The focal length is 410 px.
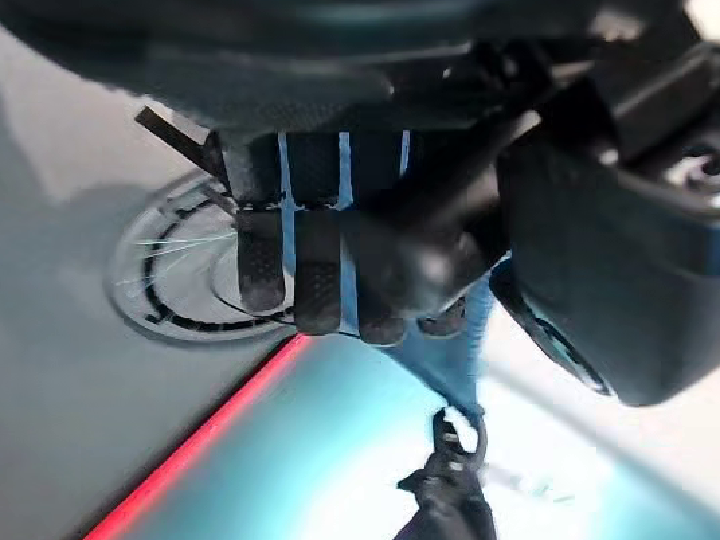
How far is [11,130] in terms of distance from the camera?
24.70 inches

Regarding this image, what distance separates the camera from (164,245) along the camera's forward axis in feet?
2.958

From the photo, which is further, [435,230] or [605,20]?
[435,230]

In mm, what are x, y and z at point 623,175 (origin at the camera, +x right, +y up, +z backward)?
(37, 13, -56)

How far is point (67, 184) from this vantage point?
0.717m

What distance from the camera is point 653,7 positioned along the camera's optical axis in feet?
0.168

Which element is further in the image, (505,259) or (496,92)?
(505,259)

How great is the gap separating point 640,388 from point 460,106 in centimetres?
7.3

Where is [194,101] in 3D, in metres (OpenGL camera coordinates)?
(-0.026, 0.027, -0.064)

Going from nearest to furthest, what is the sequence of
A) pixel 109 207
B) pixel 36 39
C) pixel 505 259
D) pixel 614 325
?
pixel 36 39
pixel 614 325
pixel 505 259
pixel 109 207

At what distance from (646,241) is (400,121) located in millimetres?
43

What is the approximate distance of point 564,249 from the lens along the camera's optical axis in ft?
0.235

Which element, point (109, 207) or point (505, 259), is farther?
point (109, 207)

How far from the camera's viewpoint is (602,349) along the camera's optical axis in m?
0.086

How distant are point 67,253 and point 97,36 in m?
0.896

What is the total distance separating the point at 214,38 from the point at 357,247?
6.0 cm

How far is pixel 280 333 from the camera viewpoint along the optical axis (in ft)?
4.446

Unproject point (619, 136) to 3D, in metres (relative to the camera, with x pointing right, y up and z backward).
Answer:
(0.035, 0.018, -0.055)

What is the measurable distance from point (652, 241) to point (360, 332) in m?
0.099

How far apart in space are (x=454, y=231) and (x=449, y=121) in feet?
0.085

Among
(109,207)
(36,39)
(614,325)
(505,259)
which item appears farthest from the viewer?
(109,207)

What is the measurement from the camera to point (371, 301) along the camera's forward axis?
0.437 ft

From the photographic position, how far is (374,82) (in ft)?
0.198
